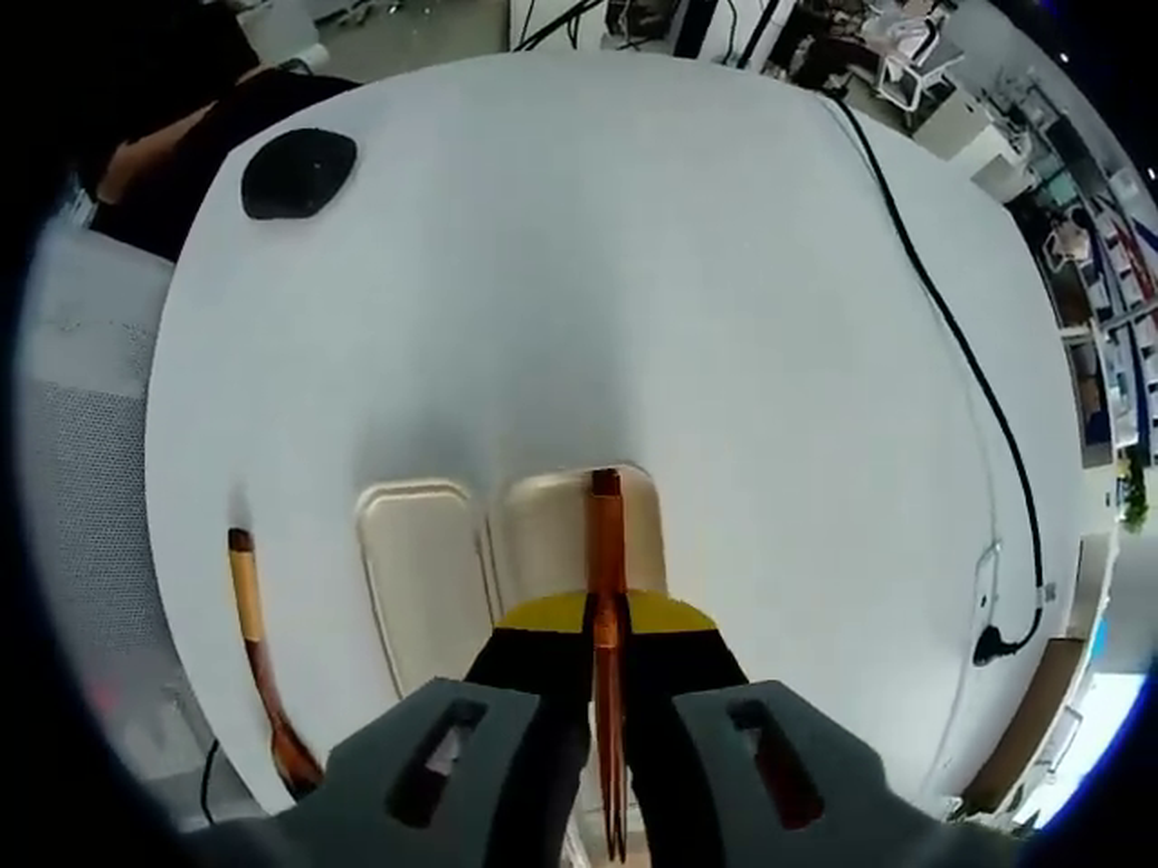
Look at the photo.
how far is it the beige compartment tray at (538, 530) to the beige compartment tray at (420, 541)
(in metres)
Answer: About 0.046 m.
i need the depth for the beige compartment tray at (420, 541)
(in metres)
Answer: About 0.129 m.
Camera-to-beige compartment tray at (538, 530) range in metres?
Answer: About 0.133 m.
